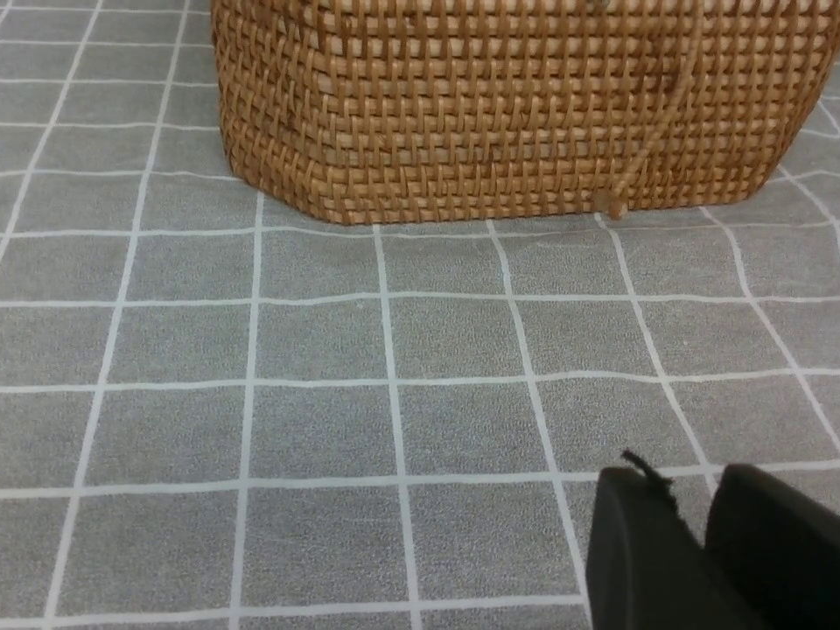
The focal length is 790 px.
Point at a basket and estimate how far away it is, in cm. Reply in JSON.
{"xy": [422, 110], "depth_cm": 29.7}
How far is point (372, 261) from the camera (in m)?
0.312
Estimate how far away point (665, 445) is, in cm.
25.6
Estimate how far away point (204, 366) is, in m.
0.271
